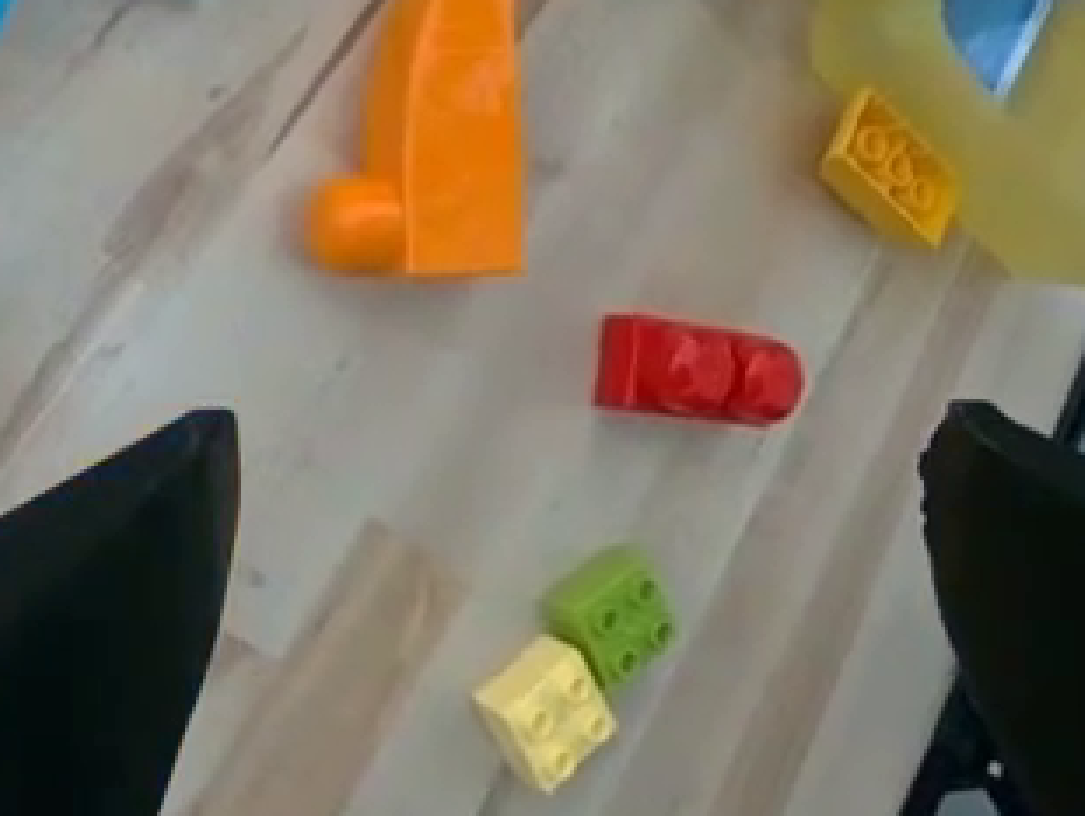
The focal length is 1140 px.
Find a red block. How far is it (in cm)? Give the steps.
Pixel: (698, 369)
Endpoints: (595, 357), (803, 382)
Apparent span = √((803 - 595)² + (382 - 357)²) = 209 px
Physical span ≈ 7.0 cm
Depth = focal length × physical span / apparent span = 1140 × 7.0 / 209 = 38.2 cm
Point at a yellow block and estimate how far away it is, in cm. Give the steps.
Pixel: (890, 166)
Endpoints: (853, 212), (922, 143)
Apparent span = √((922 - 853)² + (212 - 143)²) = 98 px
Physical span ≈ 3.7 cm
Depth = focal length × physical span / apparent span = 1140 × 3.7 / 98 = 43.0 cm
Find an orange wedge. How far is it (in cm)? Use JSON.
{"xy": [449, 120], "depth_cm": 31.8}
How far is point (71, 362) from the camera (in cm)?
29.5
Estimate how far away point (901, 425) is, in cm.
45.8
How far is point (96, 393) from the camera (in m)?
0.30
